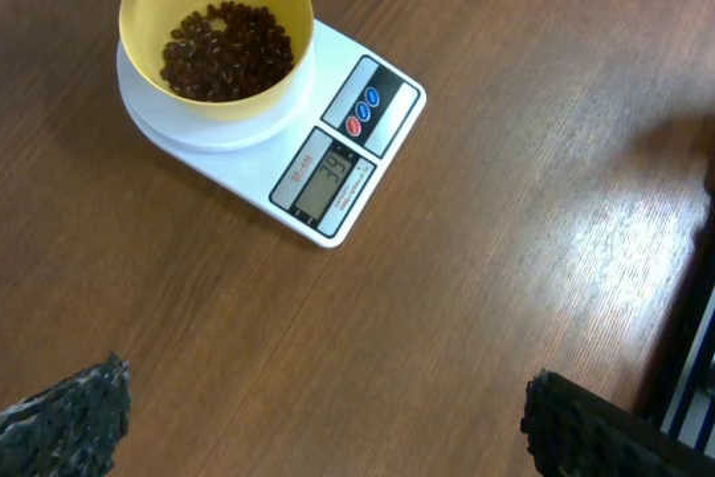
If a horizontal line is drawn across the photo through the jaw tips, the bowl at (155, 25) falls above it.
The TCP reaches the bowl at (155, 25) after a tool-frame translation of 12 centimeters to the left, 7 centimeters up and 25 centimeters forward.
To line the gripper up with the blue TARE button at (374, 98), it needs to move 3 centimeters to the right.
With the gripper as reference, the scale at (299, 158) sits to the left.
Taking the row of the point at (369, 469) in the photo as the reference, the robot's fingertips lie above it.
